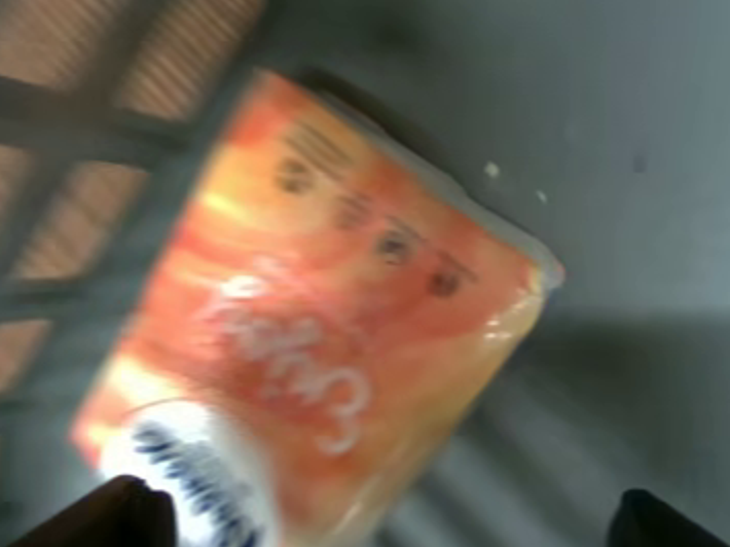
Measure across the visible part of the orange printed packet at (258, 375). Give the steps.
Actual span ≈ 5.2 cm
Endpoints: (143, 293), (411, 484)
Apparent span = √((411 − 143)² + (484 − 293)²) = 329 px
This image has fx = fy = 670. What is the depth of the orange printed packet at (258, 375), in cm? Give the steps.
Depth = focal length × actual span ÷ apparent span = 670 × 5.2 ÷ 329 = 10.6 cm
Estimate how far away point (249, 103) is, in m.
0.10
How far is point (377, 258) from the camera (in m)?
0.09
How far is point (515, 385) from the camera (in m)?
0.12
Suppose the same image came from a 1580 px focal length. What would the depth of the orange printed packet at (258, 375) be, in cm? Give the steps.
Depth = focal length × actual span ÷ apparent span = 1580 × 5.2 ÷ 329 = 25.0 cm
